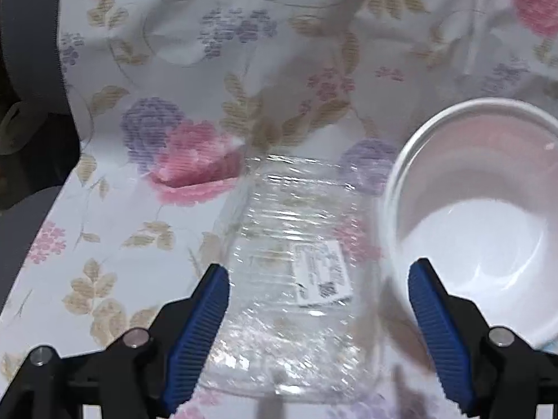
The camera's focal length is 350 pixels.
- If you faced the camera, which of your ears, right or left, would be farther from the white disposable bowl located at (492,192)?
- right
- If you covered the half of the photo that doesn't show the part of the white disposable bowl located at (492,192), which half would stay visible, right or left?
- right
